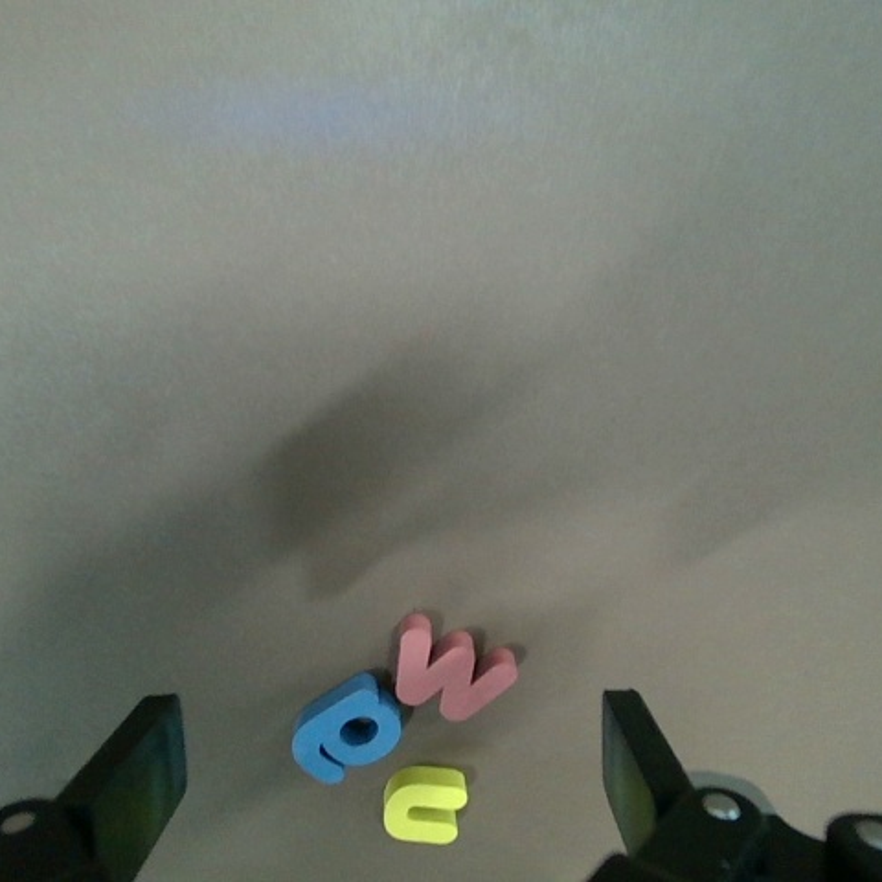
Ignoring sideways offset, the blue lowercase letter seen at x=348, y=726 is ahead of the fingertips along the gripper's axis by 44 mm.
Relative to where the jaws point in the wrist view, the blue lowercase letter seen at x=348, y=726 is 30 mm down.
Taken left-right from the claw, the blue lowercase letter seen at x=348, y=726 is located 16 mm left.
